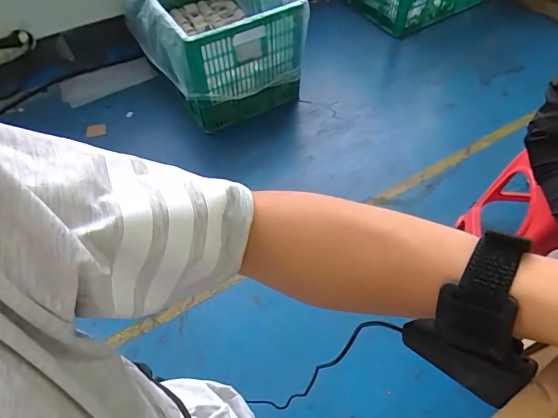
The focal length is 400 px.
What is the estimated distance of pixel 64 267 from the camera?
18.0cm

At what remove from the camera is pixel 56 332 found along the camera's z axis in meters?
0.19

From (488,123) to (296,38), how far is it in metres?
0.98

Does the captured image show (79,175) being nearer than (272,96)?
Yes

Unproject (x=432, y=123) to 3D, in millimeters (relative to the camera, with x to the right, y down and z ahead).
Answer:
(664, -366, 1730)

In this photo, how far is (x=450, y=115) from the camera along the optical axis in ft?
5.71

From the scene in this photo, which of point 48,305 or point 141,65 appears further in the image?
point 141,65

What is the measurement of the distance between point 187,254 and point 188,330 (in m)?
0.99

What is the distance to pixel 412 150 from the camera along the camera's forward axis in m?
1.77

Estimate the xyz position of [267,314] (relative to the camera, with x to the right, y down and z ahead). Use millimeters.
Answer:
(-32, 304, 1112)

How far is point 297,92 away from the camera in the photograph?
1.67m

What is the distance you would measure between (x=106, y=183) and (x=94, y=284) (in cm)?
5.5

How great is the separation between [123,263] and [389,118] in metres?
1.68

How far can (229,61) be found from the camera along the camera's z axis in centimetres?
142.0

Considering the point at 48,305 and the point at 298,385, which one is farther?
the point at 298,385

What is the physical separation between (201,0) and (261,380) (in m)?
1.58

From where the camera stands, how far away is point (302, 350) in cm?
108.0

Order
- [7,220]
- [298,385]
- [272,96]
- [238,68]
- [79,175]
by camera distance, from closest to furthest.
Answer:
1. [7,220]
2. [79,175]
3. [298,385]
4. [238,68]
5. [272,96]

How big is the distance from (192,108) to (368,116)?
0.70 metres

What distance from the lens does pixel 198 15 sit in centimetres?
174.2

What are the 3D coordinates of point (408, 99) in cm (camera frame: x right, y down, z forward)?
(57.8, -48.5, 179.8)

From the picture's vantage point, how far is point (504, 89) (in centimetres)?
176.6

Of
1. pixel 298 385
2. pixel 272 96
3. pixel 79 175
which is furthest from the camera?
pixel 272 96
